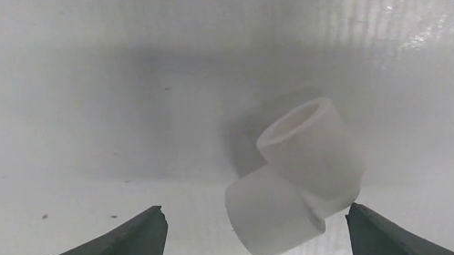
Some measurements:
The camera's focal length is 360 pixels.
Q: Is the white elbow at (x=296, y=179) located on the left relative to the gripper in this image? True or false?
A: False
